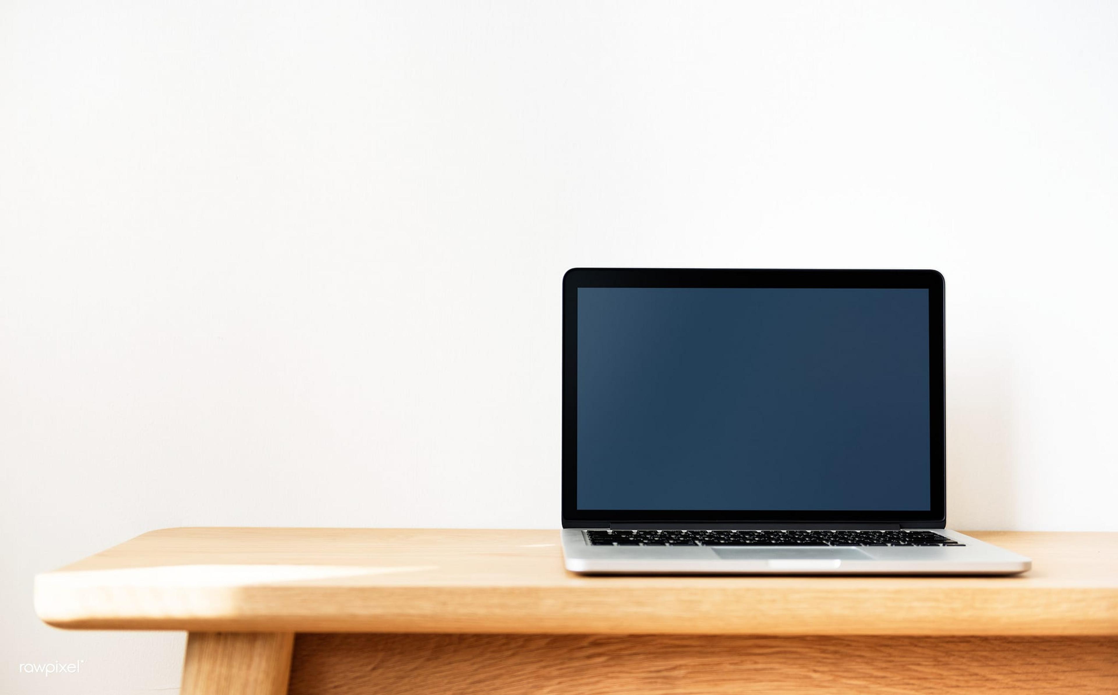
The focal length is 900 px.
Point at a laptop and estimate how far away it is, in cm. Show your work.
Pixel: (757, 426)
Opposite edges: (562, 396), (995, 493)
Size in pixels = √((995 − 562)² + (493 − 396)²) = 444 px
Real size ≈ 35.5 cm
Depth = focal length × real size ÷ size in pixels = 900 × 35.5 ÷ 444 = 72.0 cm
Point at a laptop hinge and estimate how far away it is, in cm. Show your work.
Pixel: (748, 524)
Opposite edges: (605, 526), (907, 524)
Size in pixels = √((907 − 605)² + (526 − 524)²) = 302 px
Real size ≈ 23.9 cm
Depth = focal length × real size ÷ size in pixels = 900 × 23.9 ÷ 302 = 71.2 cm
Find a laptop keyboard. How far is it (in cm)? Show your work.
Pixel: (767, 537)
Opposite edges: (586, 537), (962, 544)
Size in pixels = √((962 − 586)² + (544 − 537)²) = 376 px
Real size ≈ 28.3 cm
Depth = focal length × real size ÷ size in pixels = 900 × 28.3 ÷ 376 = 67.7 cm
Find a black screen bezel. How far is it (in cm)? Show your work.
Pixel: (747, 281)
Opposite edges: (562, 392), (942, 392)
Size in pixels = 942 − 562 = 380 px
Real size ≈ 30.3 cm
Depth = focal length × real size ÷ size in pixels = 900 × 30.3 ÷ 380 = 71.8 cm
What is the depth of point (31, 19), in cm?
83.2
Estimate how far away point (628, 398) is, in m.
0.72
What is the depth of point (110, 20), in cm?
83.5
